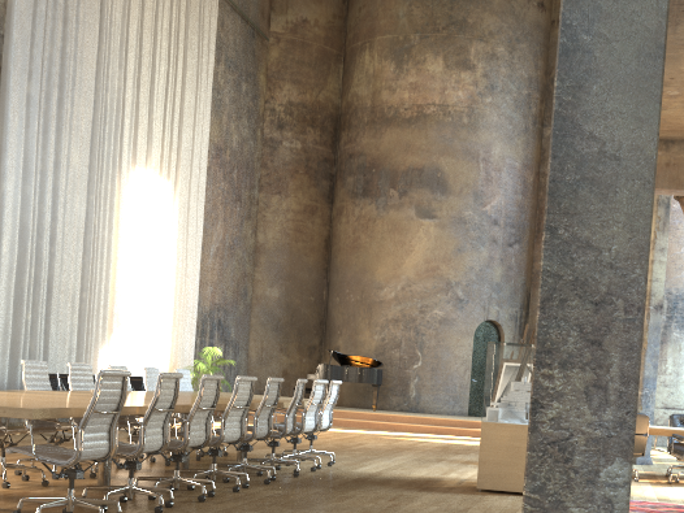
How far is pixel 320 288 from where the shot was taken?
28.5 m

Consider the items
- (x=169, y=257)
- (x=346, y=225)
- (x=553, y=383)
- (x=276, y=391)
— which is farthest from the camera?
(x=346, y=225)

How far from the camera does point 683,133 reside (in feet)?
39.2

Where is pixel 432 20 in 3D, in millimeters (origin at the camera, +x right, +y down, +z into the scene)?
(2088, -5318, 26996)

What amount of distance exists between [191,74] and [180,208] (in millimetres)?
2576

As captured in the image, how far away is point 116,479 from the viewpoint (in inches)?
406

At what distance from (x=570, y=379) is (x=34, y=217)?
43.9ft

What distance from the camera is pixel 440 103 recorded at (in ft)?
87.7

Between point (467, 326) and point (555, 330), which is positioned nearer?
point (555, 330)

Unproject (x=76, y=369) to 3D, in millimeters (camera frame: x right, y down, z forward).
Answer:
(-2574, 1106, 11234)

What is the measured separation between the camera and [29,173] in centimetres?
1682

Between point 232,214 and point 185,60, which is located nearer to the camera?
point 185,60

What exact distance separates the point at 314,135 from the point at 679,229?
29.6 ft

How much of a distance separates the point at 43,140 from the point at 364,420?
971cm

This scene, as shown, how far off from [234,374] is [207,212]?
4155 mm

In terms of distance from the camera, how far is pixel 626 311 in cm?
471

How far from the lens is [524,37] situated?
90.0 feet

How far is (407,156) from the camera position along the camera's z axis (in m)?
26.8

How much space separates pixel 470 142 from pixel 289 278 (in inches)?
212

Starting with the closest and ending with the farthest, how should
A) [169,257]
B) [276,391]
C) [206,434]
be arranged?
1. [206,434]
2. [276,391]
3. [169,257]

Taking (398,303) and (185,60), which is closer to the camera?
(185,60)

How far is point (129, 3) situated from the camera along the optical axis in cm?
2006

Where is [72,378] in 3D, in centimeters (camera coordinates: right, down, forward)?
(-259, 118, 1114)
